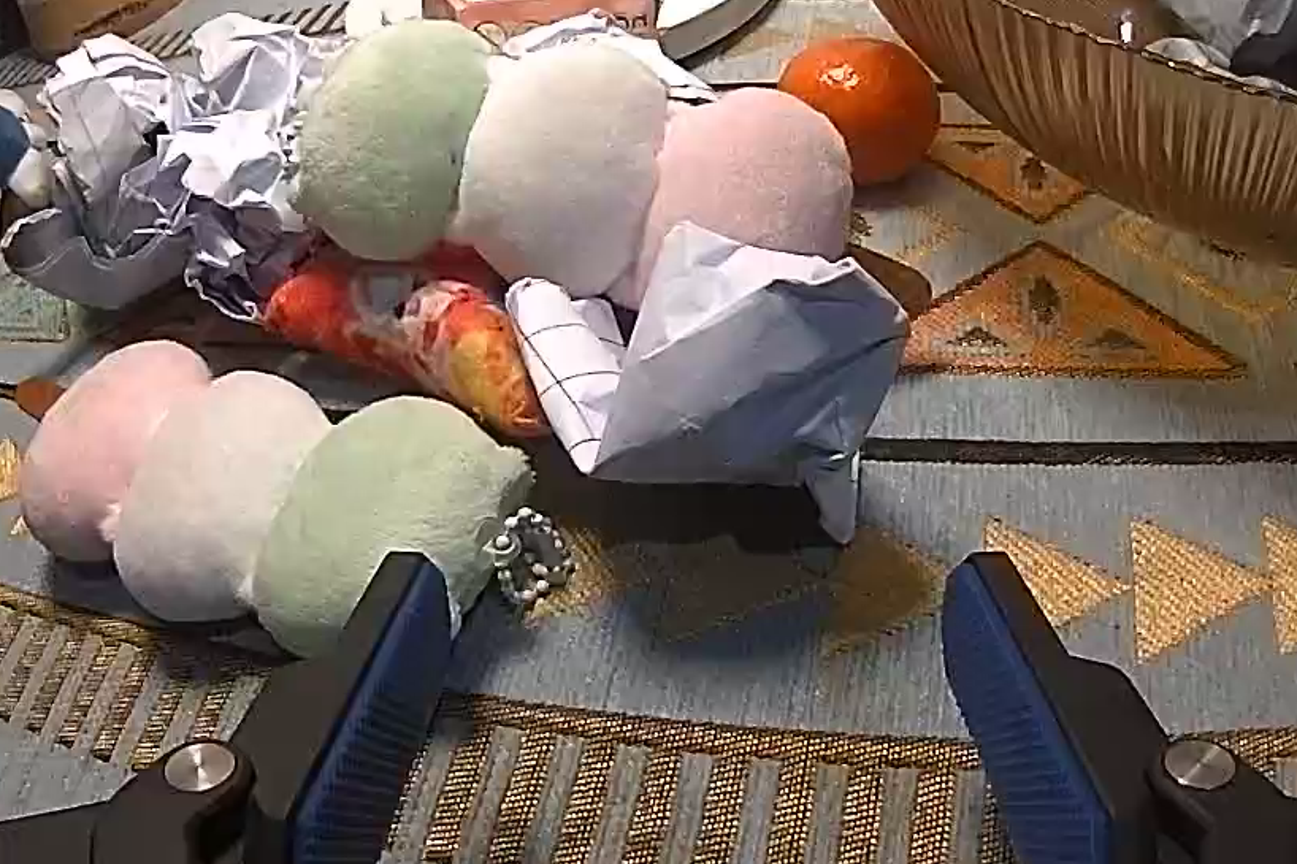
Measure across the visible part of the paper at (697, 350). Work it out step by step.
Actual span ~ 3.6 cm
Edges: (663, 481), (727, 239)
Apparent span = sqrt((727 - 663)**2 + (481 - 239)**2) = 250 px
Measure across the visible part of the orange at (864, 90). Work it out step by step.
Actual span ~ 3.7 cm
Edges: (824, 40), (920, 161)
Apparent span = sqrt((920 - 824)**2 + (161 - 40)**2) = 154 px
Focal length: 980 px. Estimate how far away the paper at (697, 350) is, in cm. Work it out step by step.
Distance from the camera = focal length * actual span / apparent span = 980 * 3.6 / 250 = 14.1 cm
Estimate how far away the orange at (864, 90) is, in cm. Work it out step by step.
Distance from the camera = focal length * actual span / apparent span = 980 * 3.7 / 154 = 23.5 cm
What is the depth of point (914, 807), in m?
0.130
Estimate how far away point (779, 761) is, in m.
0.139
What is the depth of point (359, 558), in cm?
14.6
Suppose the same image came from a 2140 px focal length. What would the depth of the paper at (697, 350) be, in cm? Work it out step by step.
Distance from the camera = focal length * actual span / apparent span = 2140 * 3.6 / 250 = 30.8 cm
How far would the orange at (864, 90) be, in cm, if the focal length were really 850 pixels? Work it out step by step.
Distance from the camera = focal length * actual span / apparent span = 850 * 3.7 / 154 = 20.4 cm
